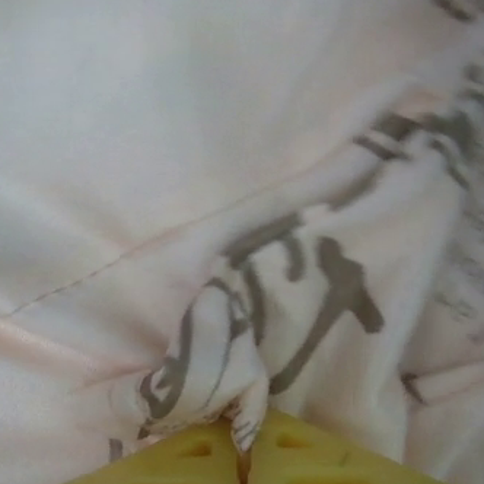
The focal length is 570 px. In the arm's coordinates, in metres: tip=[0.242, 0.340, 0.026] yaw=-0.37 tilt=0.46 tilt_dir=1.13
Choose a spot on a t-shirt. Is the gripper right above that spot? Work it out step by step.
T-shirt: pixel (251, 317)
Spot straight below the gripper: (243, 437)
Offset right in the picture ~ 0.002 m
Offset up in the picture ~ 0.021 m
Picture right, in the arm's axes = (cos(yaw), sin(yaw)) = (cos(-0.37), sin(-0.37)) = (0.932, -0.362)
Picture up, in the arm's axes = (-sin(yaw), cos(yaw)) = (0.362, 0.932)
Move = offset right * picture right + offset up * picture up = 0.002 * (0.932, -0.362) + 0.021 * (0.362, 0.932) = (0.009, 0.019) m
New position = tip + move = (0.242, 0.340) + (0.009, 0.019) = (0.251, 0.359) m
Length of the move = sqrt(0.009**2 + 0.019**2) = 0.021 m
Lined up (within 0.02 m)? 0.021 >= 0.02, so no
